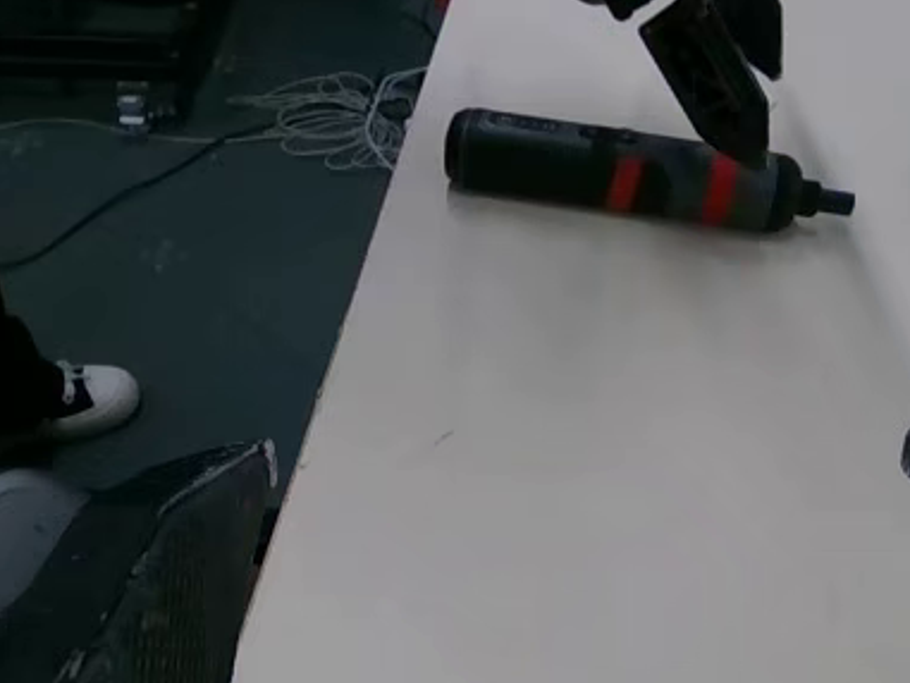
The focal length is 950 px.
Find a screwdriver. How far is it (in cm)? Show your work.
Position in the image: (643, 175)
Edge pixels: (446, 146), (852, 205)
Size in pixels = √((852 − 446)² + (205 − 146)²) = 410 px
Real size ≈ 17.4 cm
Depth = focal length × real size ÷ size in pixels = 950 × 17.4 ÷ 410 = 40.3 cm
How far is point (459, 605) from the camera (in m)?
0.269
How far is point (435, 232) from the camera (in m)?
0.391
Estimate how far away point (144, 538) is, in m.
0.072
